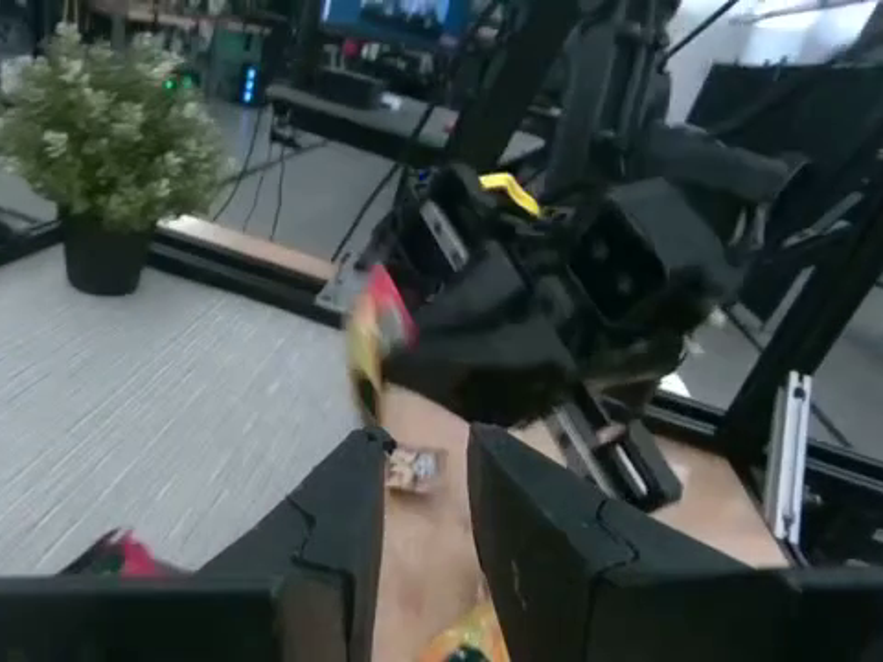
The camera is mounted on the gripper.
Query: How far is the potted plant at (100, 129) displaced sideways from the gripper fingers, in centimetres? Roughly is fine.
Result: Left by 21 centimetres.
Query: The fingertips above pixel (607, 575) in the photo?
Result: Yes.
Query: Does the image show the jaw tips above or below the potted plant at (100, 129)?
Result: Below.
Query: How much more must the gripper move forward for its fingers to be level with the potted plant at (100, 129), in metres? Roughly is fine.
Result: 0.37 metres.
